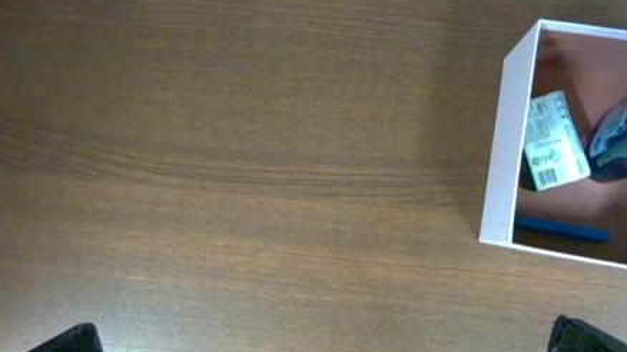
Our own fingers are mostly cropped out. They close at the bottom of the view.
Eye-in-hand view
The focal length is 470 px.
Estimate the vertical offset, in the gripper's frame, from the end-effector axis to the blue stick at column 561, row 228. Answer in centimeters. 16.3 centimeters down
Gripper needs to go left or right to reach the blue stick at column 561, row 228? Right
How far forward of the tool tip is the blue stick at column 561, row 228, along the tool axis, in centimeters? 31.1 centimeters
